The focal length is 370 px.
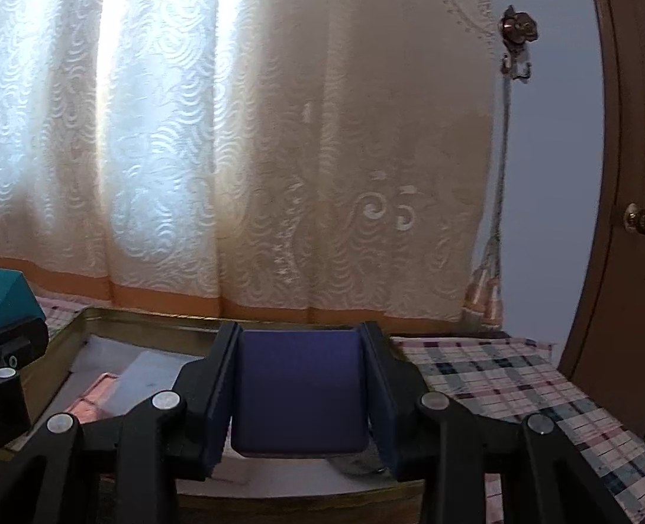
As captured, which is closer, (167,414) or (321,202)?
(167,414)

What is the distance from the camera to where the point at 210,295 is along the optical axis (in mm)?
411

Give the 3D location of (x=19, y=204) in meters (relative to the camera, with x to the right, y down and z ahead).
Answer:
(-0.415, -0.072, 0.367)

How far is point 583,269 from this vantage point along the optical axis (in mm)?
563

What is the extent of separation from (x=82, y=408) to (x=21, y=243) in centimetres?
34.2

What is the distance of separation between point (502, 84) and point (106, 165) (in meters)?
0.546

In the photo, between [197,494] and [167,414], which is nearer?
[167,414]

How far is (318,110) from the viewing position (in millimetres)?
358

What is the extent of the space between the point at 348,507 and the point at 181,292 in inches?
12.75

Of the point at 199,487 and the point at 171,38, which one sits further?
the point at 171,38

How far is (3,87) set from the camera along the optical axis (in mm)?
304

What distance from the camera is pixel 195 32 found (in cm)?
30.8

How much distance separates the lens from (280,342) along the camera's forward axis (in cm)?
10.7

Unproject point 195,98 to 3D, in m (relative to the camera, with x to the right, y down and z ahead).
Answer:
(-0.129, -0.168, 0.331)

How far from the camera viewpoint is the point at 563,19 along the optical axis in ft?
1.422

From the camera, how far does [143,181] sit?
35.2 cm

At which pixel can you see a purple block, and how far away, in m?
(299, 395), 0.097 m

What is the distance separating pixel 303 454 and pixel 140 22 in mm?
420
